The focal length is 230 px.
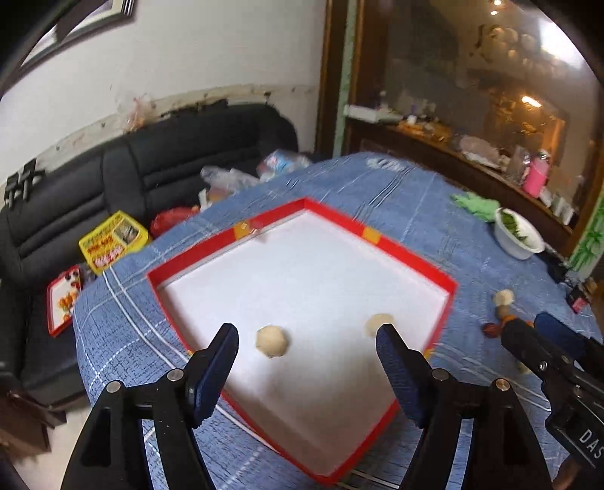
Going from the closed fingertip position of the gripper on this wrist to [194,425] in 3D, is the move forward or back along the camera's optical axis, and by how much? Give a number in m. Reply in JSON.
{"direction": "back", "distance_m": 0.073}

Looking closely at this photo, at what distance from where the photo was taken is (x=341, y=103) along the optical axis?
3.816 ft

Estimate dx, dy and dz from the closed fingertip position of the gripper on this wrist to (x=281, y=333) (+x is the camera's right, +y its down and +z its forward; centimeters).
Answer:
(-1.9, 2.1, 6.2)

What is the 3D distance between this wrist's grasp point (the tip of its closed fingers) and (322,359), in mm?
83

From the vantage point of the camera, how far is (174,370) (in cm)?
7.0

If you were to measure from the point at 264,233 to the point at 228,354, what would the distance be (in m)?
0.249

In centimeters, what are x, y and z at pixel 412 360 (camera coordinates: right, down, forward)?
(4.3, 3.6, 8.0)

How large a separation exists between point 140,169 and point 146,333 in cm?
96.1

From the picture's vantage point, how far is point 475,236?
0.388 metres

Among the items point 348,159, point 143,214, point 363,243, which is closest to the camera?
point 363,243

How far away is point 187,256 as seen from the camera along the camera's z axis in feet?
0.813

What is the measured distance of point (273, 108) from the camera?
1.066m

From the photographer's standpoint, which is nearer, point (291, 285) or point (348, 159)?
point (291, 285)

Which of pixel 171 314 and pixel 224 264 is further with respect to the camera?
pixel 224 264

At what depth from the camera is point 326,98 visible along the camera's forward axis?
1.130m

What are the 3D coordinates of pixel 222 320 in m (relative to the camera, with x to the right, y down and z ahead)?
(-0.080, 0.052, 0.217)

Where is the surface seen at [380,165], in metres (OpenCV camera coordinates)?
(0.218, -0.289, 0.586)

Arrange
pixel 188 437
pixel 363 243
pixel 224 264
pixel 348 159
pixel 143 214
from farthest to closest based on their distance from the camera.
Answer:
pixel 143 214
pixel 348 159
pixel 363 243
pixel 224 264
pixel 188 437

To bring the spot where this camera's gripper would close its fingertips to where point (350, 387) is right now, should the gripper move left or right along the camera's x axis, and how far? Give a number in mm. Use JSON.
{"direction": "right", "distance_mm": 40}

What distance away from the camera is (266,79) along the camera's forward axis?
107.7cm

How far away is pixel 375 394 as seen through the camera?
173mm

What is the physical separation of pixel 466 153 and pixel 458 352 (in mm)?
866

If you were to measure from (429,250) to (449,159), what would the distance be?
2.124ft

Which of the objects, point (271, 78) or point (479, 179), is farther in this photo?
point (271, 78)

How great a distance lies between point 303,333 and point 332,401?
0.071 m

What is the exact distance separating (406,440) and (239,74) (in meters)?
1.591

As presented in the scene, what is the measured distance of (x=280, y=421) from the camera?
15.3 centimetres
